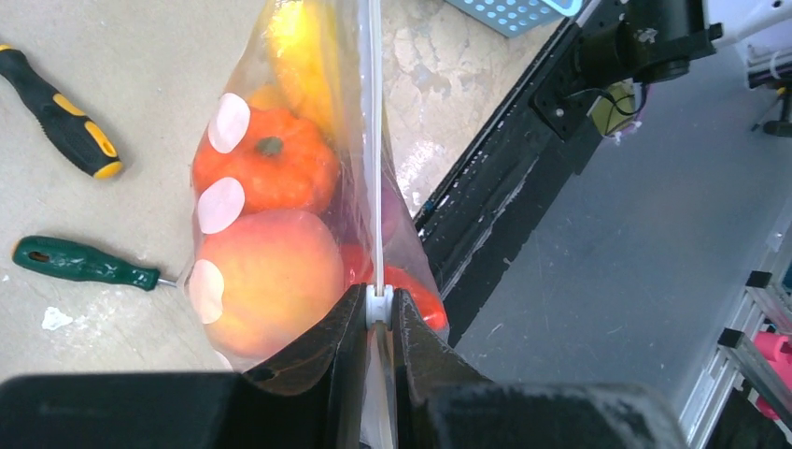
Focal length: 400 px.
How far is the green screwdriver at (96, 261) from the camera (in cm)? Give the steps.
True size ≈ 2.3 cm
Edge pixels: (92, 281), (99, 249)
Size in the image = √((99 − 92)² + (281 − 249)²) = 33 px
Distance from the camera = focal length × true size ÷ size in the image = 400 × 2.3 ÷ 33 = 27.9 cm
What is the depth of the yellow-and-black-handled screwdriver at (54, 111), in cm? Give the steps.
True size ≈ 2.5 cm
Edge pixels: (41, 126), (67, 99)
Size in the image = √((67 − 41)² + (126 − 99)²) = 37 px
Distance from the camera = focal length × true size ÷ size in the image = 400 × 2.5 ÷ 37 = 27.0 cm
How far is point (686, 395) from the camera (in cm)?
59.6
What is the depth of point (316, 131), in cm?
19.2
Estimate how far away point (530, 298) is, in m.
0.468
